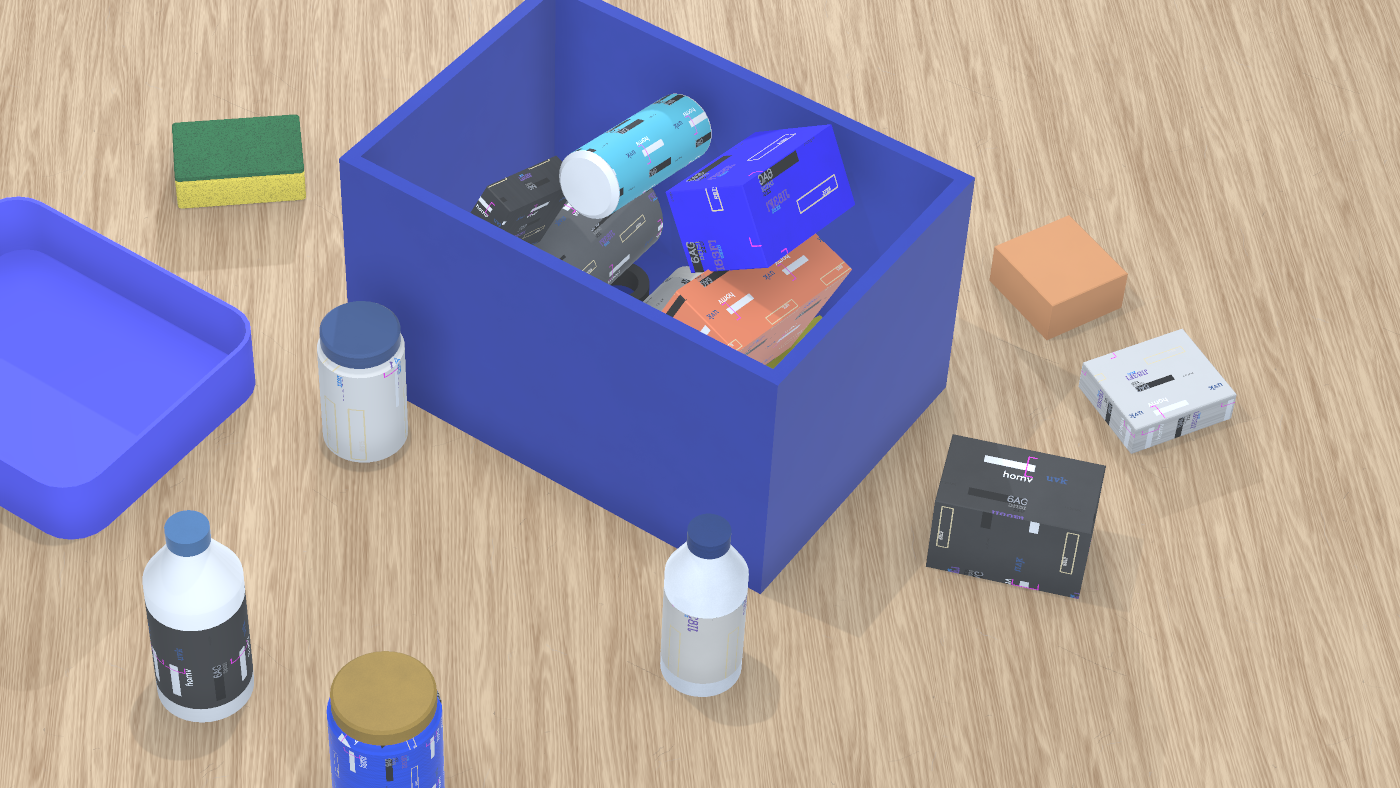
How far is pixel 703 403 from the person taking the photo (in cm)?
218.3

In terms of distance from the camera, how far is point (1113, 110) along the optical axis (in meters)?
2.667

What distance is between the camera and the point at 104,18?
8.850ft

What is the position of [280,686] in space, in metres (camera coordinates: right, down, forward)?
(-0.295, 0.206, 2.206)

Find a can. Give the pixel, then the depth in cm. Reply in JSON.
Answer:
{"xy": [635, 156], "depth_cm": 229.7}

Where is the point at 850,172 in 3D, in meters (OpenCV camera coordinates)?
(0.112, -0.165, 2.333)

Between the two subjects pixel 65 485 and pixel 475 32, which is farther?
pixel 475 32

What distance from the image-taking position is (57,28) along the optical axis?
2.686 m

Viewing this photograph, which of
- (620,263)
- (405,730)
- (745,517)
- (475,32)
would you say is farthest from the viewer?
(475,32)

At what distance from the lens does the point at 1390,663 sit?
2.260 metres

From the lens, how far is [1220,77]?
8.865 feet

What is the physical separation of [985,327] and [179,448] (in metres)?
0.637

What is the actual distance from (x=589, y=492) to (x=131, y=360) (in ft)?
1.242

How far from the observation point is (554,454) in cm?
232.8

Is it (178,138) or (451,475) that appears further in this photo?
(178,138)

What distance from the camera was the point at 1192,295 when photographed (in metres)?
2.515

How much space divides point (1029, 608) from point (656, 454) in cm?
29.5

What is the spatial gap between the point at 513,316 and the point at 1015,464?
380 mm
